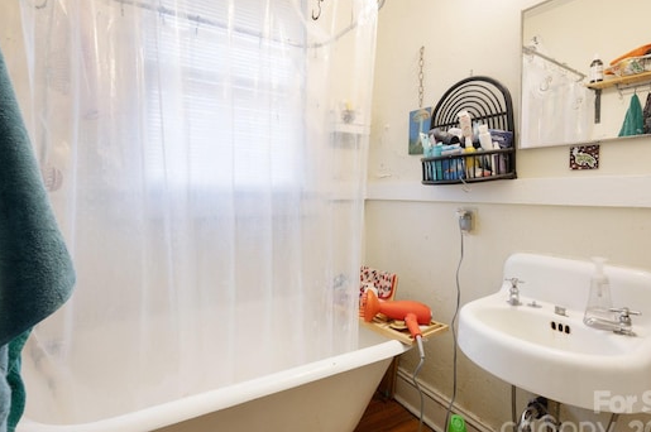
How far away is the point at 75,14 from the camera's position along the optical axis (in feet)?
3.01

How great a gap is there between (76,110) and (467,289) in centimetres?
159

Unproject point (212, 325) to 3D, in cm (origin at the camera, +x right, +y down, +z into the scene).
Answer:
(-40, 39, 124)

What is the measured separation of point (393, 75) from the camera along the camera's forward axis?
188 centimetres

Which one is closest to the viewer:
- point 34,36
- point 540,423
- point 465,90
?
point 34,36

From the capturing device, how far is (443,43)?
1.59m

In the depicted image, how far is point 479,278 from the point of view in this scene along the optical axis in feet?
4.84

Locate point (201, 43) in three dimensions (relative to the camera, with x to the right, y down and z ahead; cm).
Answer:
(-41, -58, 109)

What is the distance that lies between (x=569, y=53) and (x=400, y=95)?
814 mm

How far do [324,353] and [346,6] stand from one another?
142 cm

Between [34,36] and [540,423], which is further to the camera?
[540,423]

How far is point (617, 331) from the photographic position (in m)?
1.01

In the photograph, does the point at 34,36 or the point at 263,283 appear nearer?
the point at 34,36

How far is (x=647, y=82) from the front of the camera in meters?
0.99

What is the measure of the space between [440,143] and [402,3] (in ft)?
3.06

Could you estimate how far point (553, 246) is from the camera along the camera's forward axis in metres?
1.25

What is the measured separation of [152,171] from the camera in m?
1.07

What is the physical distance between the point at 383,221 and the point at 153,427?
1425 millimetres

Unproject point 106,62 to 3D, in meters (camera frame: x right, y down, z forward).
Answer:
(-0.66, -0.46, 0.98)

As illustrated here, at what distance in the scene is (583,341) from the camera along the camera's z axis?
1044 millimetres

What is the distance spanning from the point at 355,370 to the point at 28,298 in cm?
103

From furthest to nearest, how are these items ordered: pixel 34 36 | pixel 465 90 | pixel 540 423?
pixel 465 90, pixel 540 423, pixel 34 36
